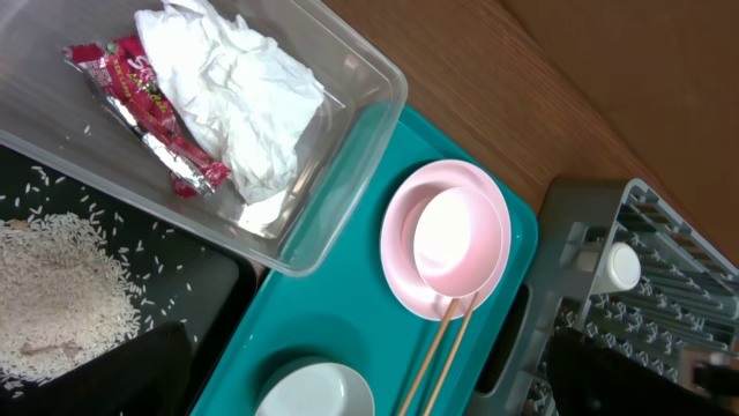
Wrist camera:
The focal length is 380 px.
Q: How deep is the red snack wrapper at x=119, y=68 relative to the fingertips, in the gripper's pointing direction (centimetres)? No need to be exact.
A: Estimated 22 centimetres.
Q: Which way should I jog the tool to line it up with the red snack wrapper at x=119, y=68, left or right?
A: Easy: left.
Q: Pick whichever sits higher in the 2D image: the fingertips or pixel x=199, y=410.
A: The fingertips are higher in the 2D image.
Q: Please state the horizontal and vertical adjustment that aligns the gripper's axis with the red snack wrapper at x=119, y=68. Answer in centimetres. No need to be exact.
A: It's 18 centimetres left and 4 centimetres up.
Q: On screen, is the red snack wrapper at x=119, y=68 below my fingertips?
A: No.
